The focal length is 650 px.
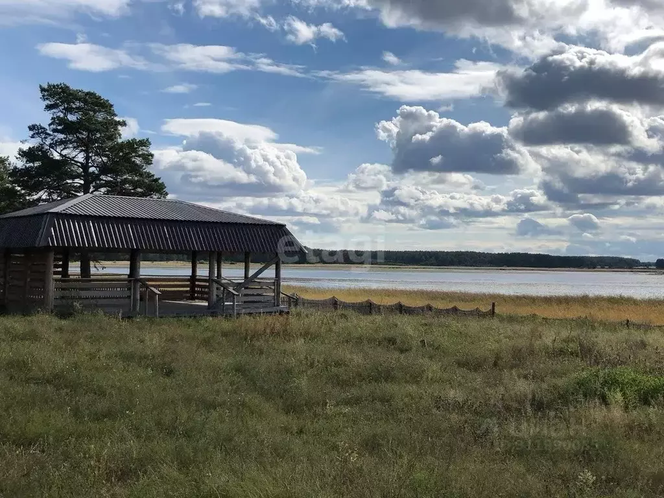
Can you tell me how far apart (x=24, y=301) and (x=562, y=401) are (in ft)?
60.1

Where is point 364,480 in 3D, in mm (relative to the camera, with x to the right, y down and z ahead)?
(320, 2262, 6359)

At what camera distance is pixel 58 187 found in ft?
112

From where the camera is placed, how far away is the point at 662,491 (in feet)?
21.7

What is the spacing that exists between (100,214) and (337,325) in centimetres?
855

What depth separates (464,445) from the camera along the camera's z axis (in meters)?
7.91

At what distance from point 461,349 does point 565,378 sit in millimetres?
3776

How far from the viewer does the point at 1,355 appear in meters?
12.5

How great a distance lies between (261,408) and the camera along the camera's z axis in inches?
377

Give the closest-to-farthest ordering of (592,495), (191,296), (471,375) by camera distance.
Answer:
1. (592,495)
2. (471,375)
3. (191,296)

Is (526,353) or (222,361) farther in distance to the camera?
(526,353)

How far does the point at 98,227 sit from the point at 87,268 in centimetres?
701

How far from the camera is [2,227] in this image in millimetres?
23375

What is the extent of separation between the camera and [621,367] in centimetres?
1285

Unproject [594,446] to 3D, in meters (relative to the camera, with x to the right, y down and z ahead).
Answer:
(3.17, 2.38, 7.84)

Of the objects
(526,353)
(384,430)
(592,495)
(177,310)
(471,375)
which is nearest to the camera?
(592,495)

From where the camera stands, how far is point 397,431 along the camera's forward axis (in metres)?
8.41

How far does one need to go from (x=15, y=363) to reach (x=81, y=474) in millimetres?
6232

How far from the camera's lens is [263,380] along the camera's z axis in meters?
11.5

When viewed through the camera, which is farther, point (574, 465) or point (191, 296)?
point (191, 296)

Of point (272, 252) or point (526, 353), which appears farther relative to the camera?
point (272, 252)

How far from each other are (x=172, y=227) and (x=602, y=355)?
14.2 meters

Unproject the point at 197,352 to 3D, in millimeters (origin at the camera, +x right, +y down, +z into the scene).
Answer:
(-2953, 2270, 14266)
